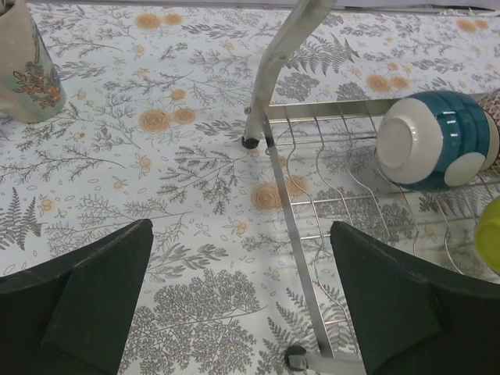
Are my finger tips less than 7 cm off from the rack leg at column 308, row 13? Answer: no
